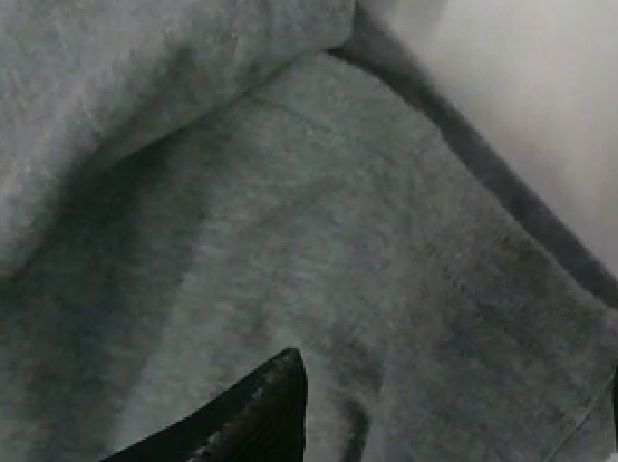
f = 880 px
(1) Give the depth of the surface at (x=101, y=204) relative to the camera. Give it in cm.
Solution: 18.5 cm
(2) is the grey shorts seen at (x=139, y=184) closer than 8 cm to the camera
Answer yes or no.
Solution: No
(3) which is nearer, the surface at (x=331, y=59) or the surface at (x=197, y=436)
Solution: The surface at (x=197, y=436)
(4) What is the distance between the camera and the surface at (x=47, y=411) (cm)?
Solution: 19.1 cm
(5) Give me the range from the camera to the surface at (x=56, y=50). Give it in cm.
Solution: 18.2 cm
